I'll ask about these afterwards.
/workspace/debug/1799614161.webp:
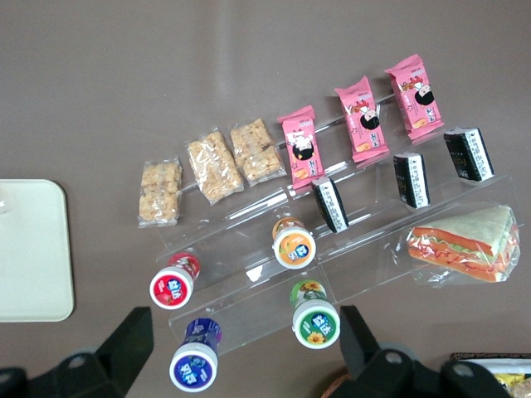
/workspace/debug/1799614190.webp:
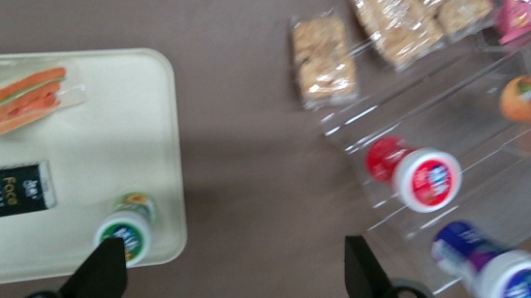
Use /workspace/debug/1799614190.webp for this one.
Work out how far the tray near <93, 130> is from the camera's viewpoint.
440 mm.
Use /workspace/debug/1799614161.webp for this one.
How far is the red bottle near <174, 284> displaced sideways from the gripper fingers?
117 mm to the left.
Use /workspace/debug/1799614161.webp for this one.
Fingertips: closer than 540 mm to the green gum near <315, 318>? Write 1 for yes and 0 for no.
1
